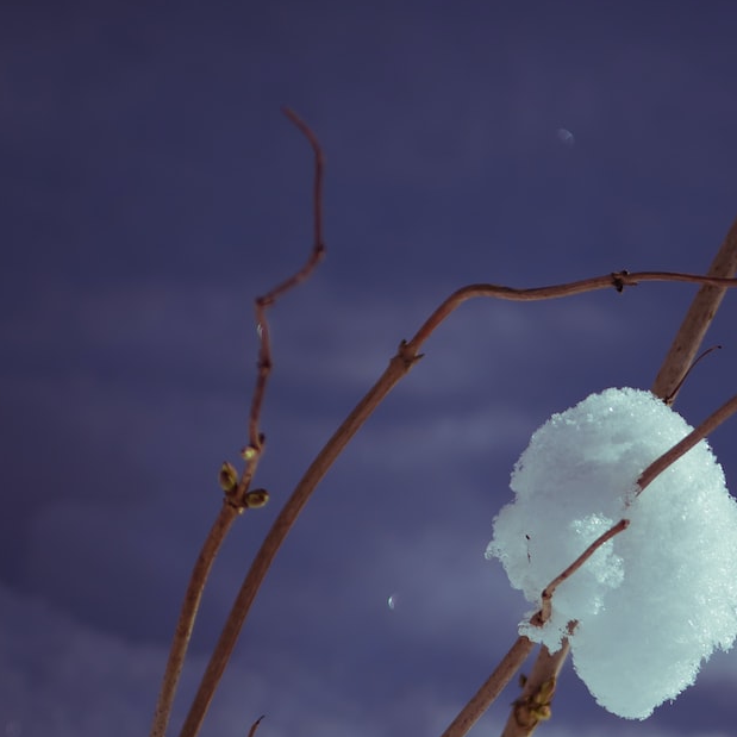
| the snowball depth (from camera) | 0.308 m. |
